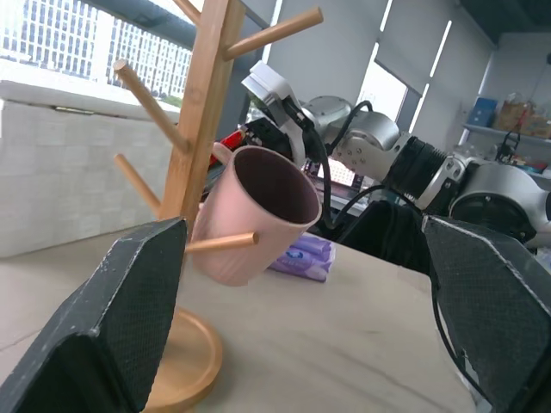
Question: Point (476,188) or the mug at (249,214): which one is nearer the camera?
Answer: mug at (249,214)

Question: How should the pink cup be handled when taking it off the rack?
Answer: Grip it gently but firmly and ease it clear of the wooden pegs so it doesn't knock against them or fall.

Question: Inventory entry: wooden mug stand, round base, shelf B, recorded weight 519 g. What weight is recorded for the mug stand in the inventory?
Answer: 519 g

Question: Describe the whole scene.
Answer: A pink mug is on a wooden peg stand on a pale tabletop, with the dark jaws of a gripper on either side of the view. Behind it are a robot arm with black cables and a purple package. Windows show a large building outside, and there are shelves with items on the right.

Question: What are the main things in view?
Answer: Pink mug, wooden peg stand, robot arm, purple package, gripper jaws, table, windows, shelves

